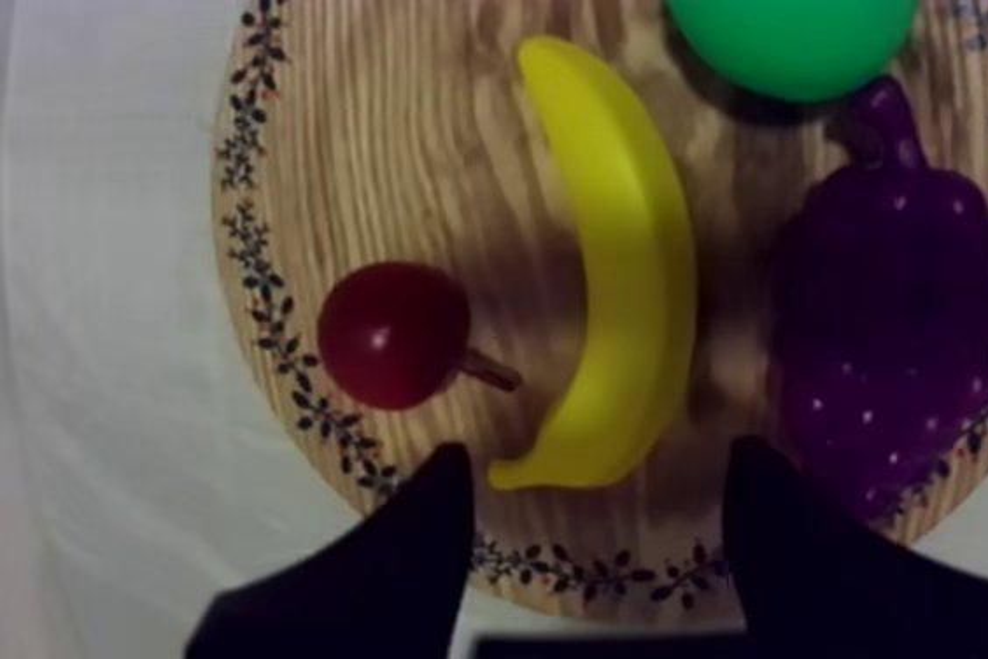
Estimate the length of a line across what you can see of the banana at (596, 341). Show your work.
True span ≈ 13.6 cm
Endpoints: (586, 486), (615, 74)
Span in pixels = √((615 − 586)² + (486 − 74)²) = 413 px
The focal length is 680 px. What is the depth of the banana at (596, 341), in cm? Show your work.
Distance = focal length × true span / span in pixels = 680 × 13.6 / 413 = 22.4 cm
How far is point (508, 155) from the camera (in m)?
0.232
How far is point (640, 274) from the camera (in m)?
0.193
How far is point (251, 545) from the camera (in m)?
0.312
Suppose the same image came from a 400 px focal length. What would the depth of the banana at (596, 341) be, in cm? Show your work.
Distance = focal length × true span / span in pixels = 400 × 13.6 / 413 = 13.2 cm
